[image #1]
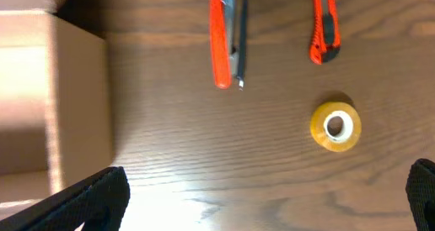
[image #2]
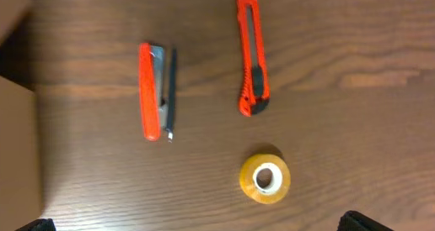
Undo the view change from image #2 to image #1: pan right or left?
right
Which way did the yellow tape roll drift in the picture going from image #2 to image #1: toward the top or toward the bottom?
toward the top
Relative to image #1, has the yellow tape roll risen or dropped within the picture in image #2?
dropped
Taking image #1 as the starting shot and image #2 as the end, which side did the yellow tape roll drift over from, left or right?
right
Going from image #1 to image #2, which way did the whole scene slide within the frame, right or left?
left
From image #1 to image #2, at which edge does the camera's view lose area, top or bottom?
bottom
